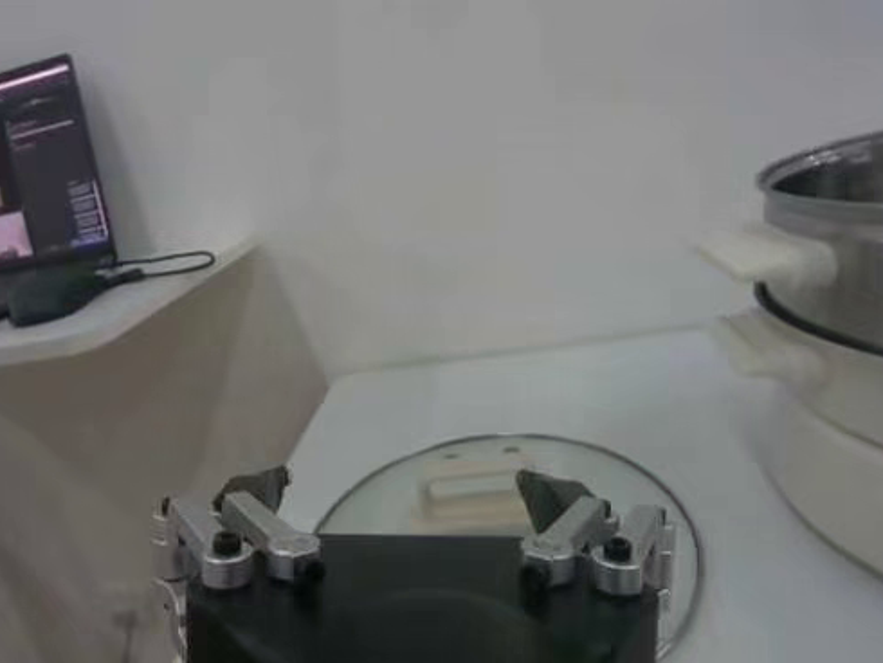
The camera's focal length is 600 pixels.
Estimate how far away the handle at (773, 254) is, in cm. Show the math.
Real size ≈ 7.2 cm
Endpoints: (698, 246), (834, 262)
Size in pixels = √((834 − 698)² + (262 − 246)²) = 137 px
Depth = focal length × real size / size in pixels = 600 × 7.2 / 137 = 31.5 cm
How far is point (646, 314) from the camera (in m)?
0.706
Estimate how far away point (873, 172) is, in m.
0.420
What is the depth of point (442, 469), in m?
0.430
